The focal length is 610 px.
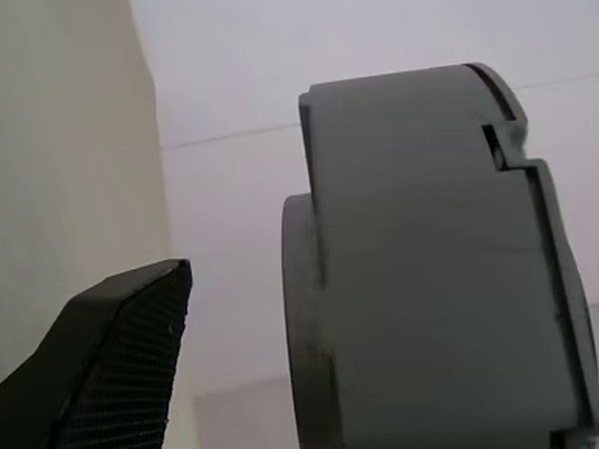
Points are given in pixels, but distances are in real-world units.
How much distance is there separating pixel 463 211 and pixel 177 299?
0.148ft

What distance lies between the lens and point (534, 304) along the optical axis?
0.08 m

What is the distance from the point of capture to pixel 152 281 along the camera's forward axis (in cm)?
8.8

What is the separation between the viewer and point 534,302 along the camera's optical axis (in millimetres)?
84

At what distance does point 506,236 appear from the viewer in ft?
0.29

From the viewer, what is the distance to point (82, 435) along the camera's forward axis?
0.07 meters

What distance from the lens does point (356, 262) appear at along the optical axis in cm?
8.7

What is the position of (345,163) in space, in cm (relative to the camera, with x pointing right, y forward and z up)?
(0.7, 9.6, 1.0)

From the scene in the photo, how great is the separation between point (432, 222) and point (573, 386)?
0.099 ft

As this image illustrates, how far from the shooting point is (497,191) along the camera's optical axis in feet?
0.30

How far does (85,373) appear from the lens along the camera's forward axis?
0.07m

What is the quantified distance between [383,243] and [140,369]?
0.04 m

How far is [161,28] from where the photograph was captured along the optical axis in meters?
0.77

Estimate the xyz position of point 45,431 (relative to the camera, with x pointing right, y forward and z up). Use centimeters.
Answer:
(-2.5, 6.0, -2.0)

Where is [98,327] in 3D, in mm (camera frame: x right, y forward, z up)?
(-24, 73, -12)

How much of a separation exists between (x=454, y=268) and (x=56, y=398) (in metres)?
0.05

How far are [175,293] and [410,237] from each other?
0.119 feet
